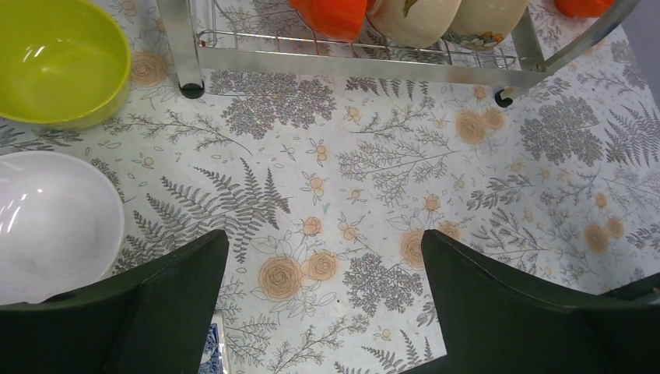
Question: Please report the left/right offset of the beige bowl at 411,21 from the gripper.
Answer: 7.4 cm to the right.

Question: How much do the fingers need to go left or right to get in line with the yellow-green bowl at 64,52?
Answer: 23.1 cm to the left.

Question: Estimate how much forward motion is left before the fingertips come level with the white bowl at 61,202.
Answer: Approx. 7.9 cm.

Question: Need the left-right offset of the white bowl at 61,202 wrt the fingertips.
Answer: 21.2 cm to the left.

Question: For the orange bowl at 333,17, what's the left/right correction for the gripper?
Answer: 0.4 cm to the right.

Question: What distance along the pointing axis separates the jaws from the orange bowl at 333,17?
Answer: Approx. 21.8 cm.

